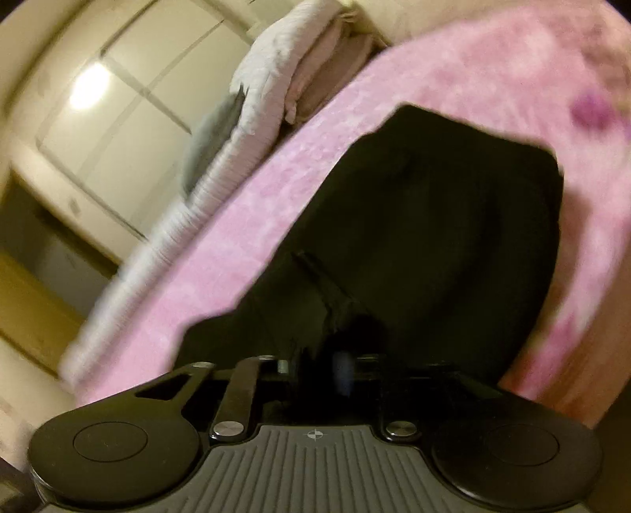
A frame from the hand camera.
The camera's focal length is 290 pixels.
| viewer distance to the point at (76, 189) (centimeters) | 163.4 |
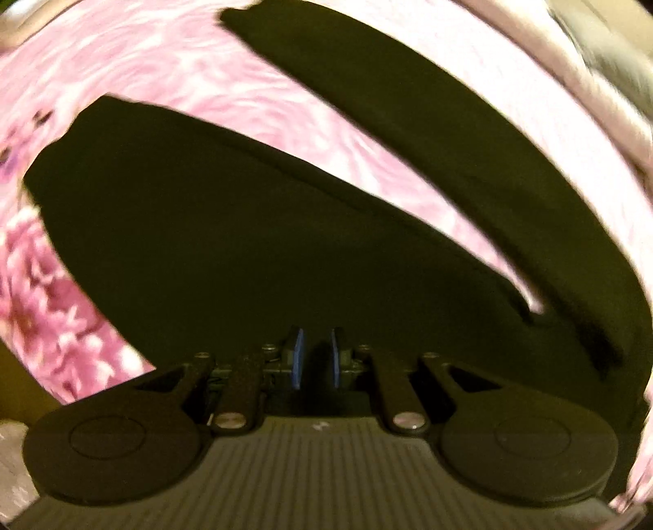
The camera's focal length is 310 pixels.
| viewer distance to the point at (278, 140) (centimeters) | 22.7 |
